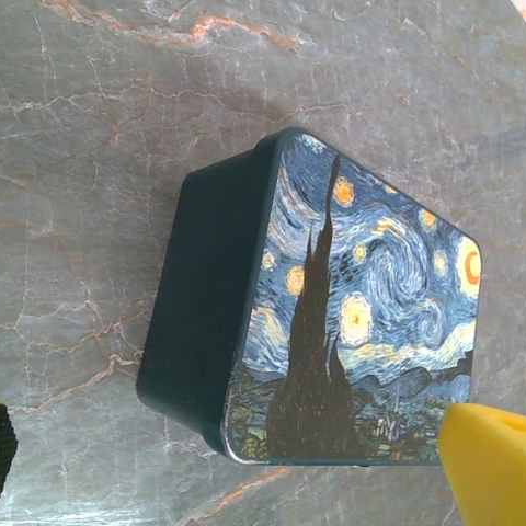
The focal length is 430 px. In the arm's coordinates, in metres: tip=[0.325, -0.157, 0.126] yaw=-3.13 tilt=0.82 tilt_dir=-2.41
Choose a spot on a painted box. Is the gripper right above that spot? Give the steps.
Painted box: at (310, 336)
Going straight down, the gripper lands at: (60, 357)
Error right in the image ≈ 0.073 m
Error up in the image ≈ 0.009 m
Image right, in the arm's axes = (cos(yaw), sin(yaw)) = (cos(-3.13), sin(-3.13)) = (-1.000, -0.012)
Image up, in the arm's axes = (-sin(yaw), cos(yaw)) = (0.012, -1.000)
Move = error right × image right + error up × image up = 0.073 × (-1.000, -0.012) + 0.009 × (0.012, -1.000) = (-0.073, -0.010) m
New position = tip + move = (0.325, -0.157) + (-0.073, -0.010) = (0.252, -0.167) m
Distance to move = √((-0.073)² + (-0.010)²) = 0.074 m
Lined up (within 0.02 m)? 0.074 ≥ 0.02, so no
